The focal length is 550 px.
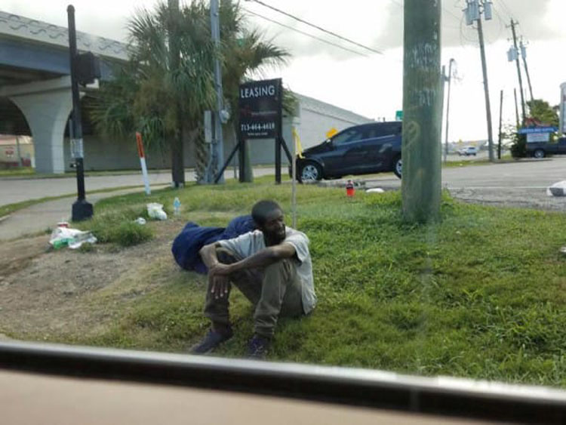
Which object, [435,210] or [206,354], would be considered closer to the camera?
[206,354]

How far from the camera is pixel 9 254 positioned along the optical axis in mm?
7016

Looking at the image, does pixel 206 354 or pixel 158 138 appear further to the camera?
pixel 158 138

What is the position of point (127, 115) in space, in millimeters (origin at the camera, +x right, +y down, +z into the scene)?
(-4468, -2791, 15711)

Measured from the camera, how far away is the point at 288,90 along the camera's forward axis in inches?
635

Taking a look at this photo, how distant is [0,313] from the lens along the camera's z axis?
4914mm

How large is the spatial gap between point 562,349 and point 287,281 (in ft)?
5.70

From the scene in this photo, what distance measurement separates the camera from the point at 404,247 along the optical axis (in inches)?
194

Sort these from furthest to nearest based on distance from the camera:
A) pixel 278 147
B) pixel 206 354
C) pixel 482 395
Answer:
pixel 278 147 > pixel 206 354 > pixel 482 395

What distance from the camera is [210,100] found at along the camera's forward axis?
14461 mm

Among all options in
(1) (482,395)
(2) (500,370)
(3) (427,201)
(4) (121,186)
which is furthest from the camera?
(4) (121,186)

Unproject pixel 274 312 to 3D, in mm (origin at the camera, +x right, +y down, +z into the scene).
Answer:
(-59, 677, 3695)

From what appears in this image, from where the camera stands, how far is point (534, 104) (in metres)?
50.2

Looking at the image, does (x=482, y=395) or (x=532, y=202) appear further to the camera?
(x=532, y=202)

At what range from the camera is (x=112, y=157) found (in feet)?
161

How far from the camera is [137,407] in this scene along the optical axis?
1.64 meters

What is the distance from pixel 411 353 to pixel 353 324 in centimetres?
60

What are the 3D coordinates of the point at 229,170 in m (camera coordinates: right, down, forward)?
(-2.39, -1.90, 24.66)

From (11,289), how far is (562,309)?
197 inches

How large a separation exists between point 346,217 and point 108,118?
11.5m

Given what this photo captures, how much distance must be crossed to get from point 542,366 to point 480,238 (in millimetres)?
2123

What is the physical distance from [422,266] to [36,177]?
1113 inches

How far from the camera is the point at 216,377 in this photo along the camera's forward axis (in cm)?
171
